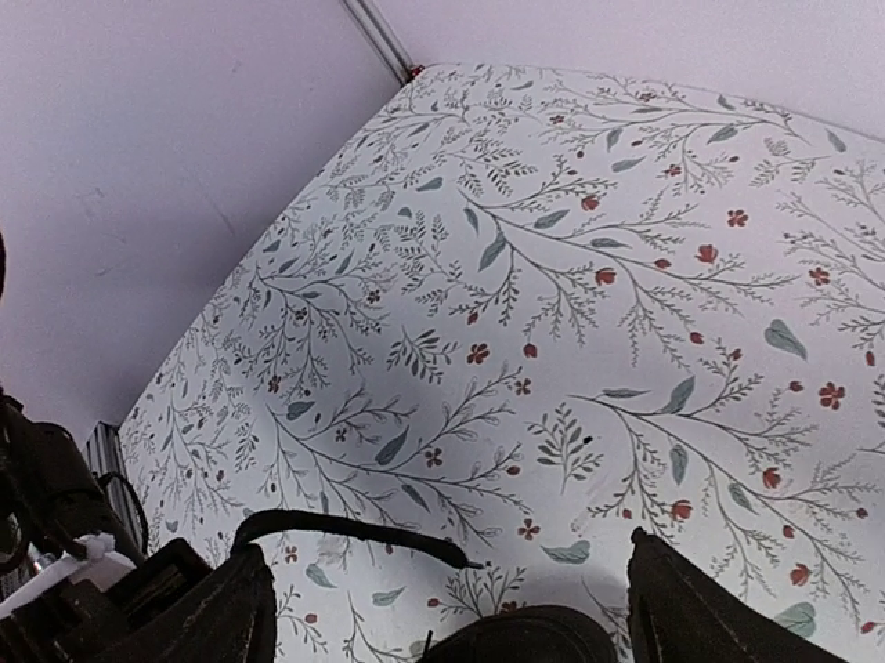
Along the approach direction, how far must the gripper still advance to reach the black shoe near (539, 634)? Close to 4.5cm.
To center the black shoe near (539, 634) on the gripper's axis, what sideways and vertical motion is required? Move 4.4cm to the right and 12.3cm down.
